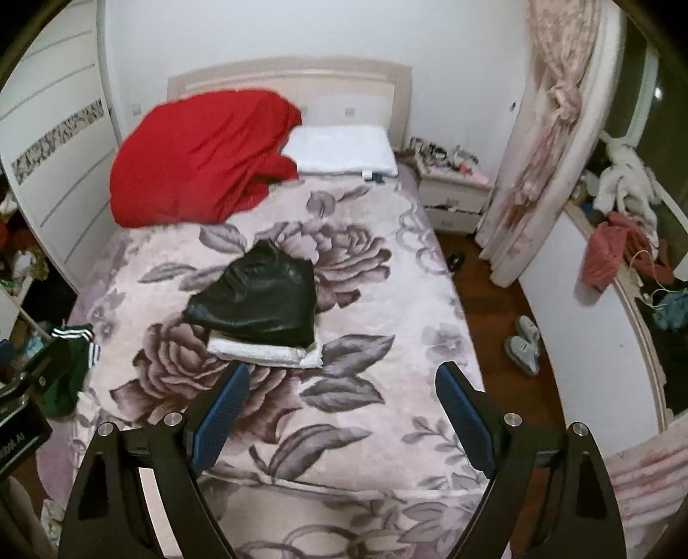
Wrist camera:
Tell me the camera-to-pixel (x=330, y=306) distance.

It's about 62.5 cm away.

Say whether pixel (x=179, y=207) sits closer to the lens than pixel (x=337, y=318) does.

No.

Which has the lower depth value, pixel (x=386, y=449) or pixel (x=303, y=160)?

Pixel (x=386, y=449) is nearer the lens.

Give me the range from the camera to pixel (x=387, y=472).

About 41.2 cm.

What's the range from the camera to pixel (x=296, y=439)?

44.6 cm or so.

